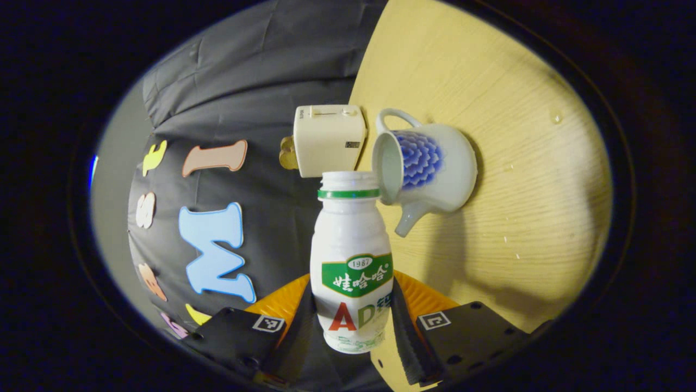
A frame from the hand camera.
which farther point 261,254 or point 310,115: Point 261,254
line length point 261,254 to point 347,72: 0.750 m
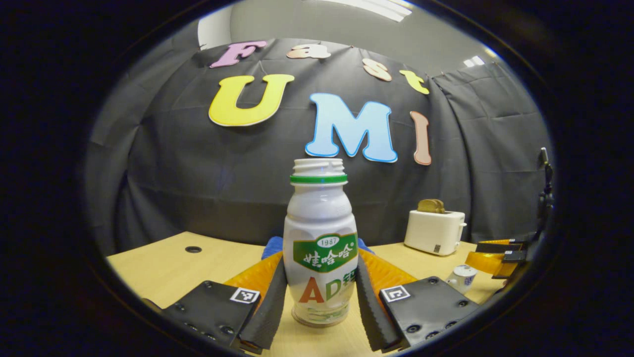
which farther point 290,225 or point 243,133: Point 243,133
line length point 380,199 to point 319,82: 0.623 m
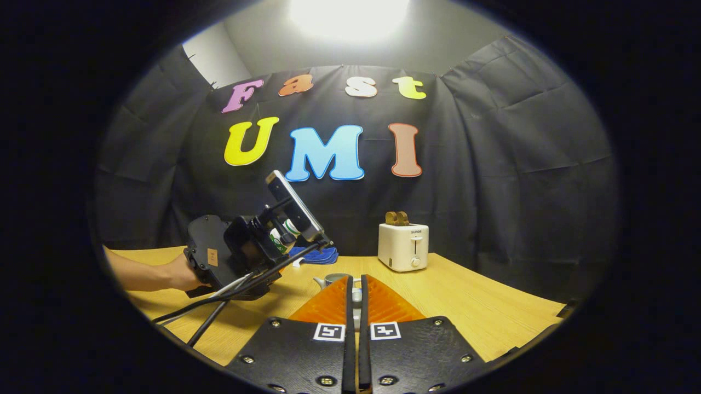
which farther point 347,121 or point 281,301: Point 347,121
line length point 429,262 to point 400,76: 1.282 m
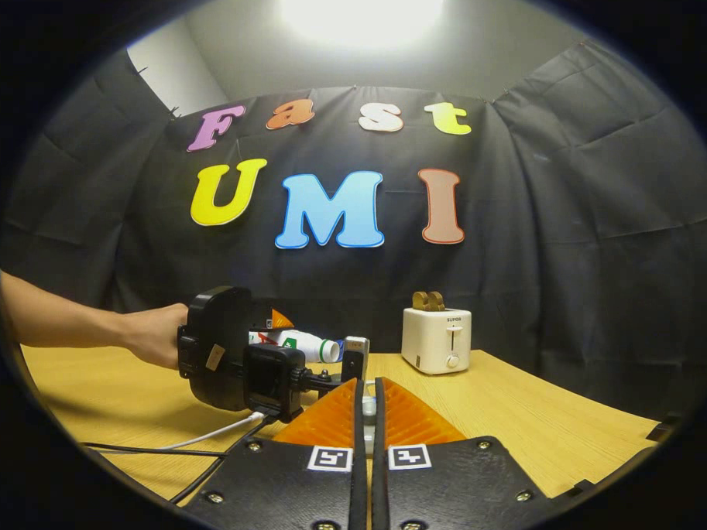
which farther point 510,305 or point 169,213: Point 169,213
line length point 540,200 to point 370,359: 0.816 m
